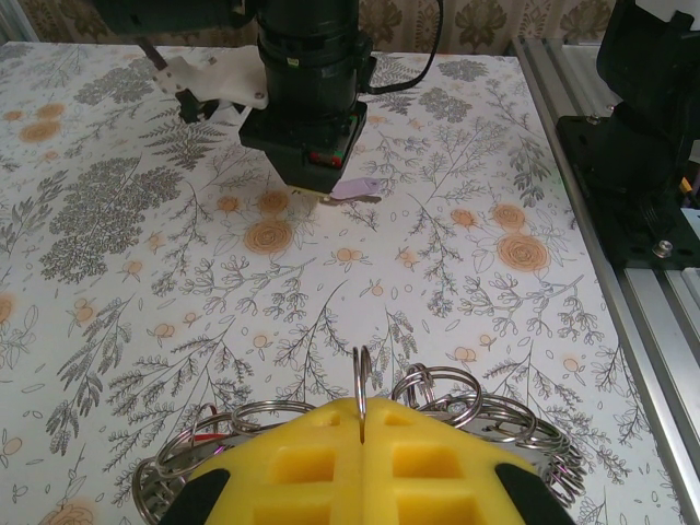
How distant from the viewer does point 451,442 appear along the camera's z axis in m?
0.07

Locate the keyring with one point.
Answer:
(361, 377)

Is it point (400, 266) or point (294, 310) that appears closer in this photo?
point (294, 310)

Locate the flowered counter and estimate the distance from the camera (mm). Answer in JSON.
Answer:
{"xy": [111, 273], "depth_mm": 322}

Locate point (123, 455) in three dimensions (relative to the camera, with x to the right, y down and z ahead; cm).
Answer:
(-13.0, 10.8, 23.7)

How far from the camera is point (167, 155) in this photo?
419mm

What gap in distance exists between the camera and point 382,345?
28.2 cm

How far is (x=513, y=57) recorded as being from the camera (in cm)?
55.2

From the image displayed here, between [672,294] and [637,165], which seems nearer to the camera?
[672,294]

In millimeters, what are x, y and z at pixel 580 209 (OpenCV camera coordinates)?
(196, -46, 366)

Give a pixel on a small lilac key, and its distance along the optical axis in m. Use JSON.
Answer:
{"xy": [351, 189], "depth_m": 0.382}

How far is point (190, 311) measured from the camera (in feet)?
0.98

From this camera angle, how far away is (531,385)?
26.2 cm

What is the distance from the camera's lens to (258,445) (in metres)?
0.07

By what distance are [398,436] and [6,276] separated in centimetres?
37.0

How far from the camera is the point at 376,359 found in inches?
10.84

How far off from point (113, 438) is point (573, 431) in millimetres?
266

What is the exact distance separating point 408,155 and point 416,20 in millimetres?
285

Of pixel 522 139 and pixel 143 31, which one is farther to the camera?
pixel 522 139
